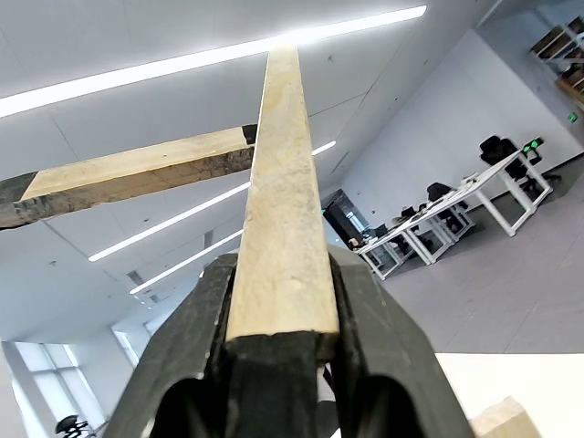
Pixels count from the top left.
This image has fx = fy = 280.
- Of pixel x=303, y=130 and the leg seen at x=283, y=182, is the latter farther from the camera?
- Nope
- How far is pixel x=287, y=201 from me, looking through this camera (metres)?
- Looks like 0.083 m.
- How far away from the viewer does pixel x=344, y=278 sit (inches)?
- The depth is 2.6 in.
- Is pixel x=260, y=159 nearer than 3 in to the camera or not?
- Nope
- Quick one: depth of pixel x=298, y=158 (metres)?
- 0.096 m.
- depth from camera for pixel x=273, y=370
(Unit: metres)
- Close to 0.066 m.
